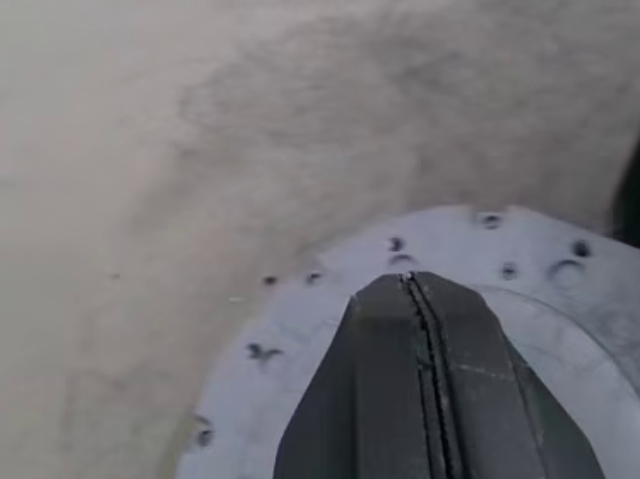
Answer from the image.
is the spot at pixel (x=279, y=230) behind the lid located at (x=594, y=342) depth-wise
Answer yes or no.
yes
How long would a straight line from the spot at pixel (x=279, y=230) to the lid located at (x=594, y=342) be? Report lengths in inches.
about 2.9 in
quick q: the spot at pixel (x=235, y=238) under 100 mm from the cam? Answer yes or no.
no
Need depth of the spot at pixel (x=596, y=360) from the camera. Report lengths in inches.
about 3.9 in
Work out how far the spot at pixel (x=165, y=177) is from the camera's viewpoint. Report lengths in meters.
about 0.161 m
